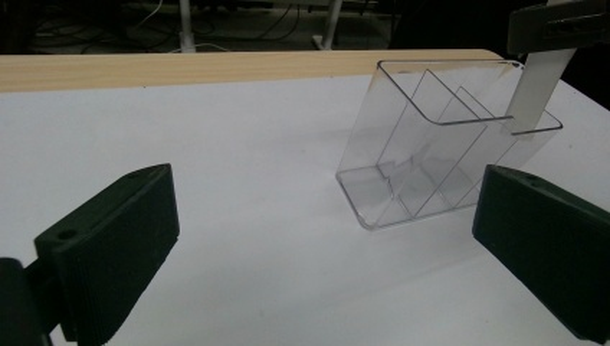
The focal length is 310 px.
**Checking: how far is the spot at pixel <594, 172> from my camera right now? In centimetres, please. Leave out the unit.**
33.6

**What's the z-distance of the spot at pixel <534, 224> from the camera? In centimetres, please. Leave out the unit.**
7.8

**camera to the spot at pixel <439, 205> distance pls
In centimetres, please. Leave out the unit.**
24.2

**Tell me if the spot at pixel <379, 180> is beyond 10 cm from the camera. True or false?**
True.

**Verify: the spot at pixel <386, 143> has smaller depth from the camera than the spot at pixel <187, 163>. True or false?**
True.

**Say the depth of the spot at pixel <330, 231>. In centimetres, please. Leave out the unit.**
22.4

**Please give distance of the spot at pixel <187, 163> from the spot at pixel <379, 180>. In centimetres, please. Leave out the unit.**
14.5

**Determine the distance from the spot at pixel <594, 172> to the spot at pixel <330, 231>. In centimetres, please. Leave out the unit.**
31.9

